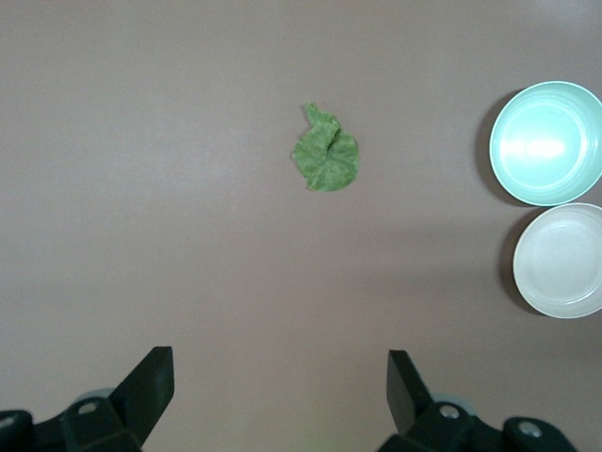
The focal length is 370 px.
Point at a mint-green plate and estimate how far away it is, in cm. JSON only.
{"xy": [546, 134], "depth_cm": 60.4}
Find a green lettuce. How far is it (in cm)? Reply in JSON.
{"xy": [324, 154], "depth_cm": 60.6}
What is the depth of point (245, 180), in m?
0.620
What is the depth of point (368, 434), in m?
0.675
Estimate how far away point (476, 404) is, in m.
0.667
